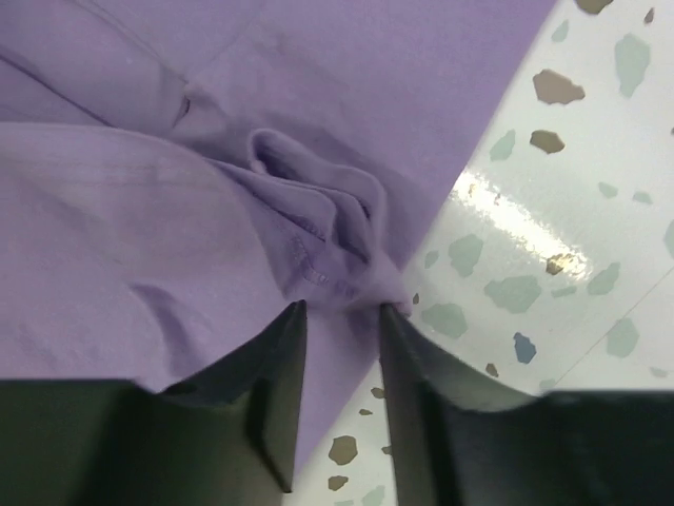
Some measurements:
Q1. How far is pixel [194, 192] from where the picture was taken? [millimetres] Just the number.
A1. 174

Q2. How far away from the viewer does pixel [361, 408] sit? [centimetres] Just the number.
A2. 21.0

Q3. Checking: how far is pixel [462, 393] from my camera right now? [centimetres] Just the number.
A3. 6.9

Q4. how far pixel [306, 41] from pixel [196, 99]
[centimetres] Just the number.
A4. 5.2

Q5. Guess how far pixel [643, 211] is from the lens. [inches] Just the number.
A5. 6.8

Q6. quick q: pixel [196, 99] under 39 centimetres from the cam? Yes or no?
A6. Yes.

